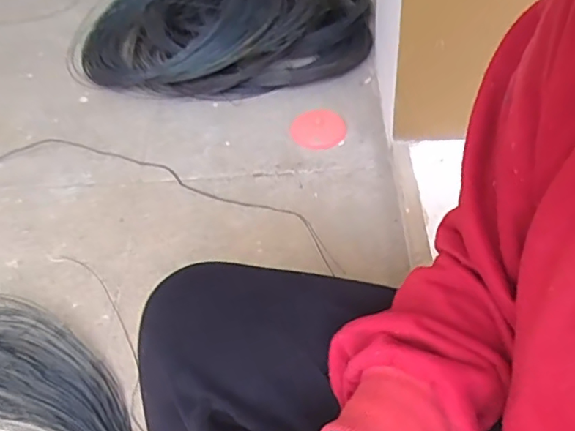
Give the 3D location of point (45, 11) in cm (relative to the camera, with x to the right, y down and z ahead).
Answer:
(-38.7, -32.6, 98.9)

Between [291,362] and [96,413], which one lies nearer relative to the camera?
[291,362]

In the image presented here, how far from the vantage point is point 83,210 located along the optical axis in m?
0.731

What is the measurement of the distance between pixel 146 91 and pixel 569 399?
72.9 cm

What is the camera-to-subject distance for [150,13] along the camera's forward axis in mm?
961

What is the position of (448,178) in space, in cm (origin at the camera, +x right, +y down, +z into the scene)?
(20.8, -4.7, 70.0)

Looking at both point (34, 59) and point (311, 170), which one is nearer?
point (311, 170)

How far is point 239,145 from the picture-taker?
0.793 m

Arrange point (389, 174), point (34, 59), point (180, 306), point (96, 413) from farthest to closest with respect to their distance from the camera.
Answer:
point (34, 59)
point (389, 174)
point (96, 413)
point (180, 306)

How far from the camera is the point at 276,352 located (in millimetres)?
372

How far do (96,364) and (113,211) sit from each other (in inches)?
8.38

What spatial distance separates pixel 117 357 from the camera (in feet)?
1.954

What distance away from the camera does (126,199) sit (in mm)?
743

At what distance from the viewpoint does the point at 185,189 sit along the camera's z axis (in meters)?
0.745

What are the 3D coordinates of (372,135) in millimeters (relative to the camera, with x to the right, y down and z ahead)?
(127, -116, 821)

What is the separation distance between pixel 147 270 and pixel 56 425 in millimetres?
194

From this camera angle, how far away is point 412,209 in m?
0.678

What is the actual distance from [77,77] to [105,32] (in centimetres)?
12.3

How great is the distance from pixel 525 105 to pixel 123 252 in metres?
0.529

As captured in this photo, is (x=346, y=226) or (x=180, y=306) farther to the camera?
(x=346, y=226)

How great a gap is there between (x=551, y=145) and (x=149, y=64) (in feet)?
2.317

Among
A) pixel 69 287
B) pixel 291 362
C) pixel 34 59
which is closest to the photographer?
pixel 291 362

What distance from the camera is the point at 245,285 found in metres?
0.431
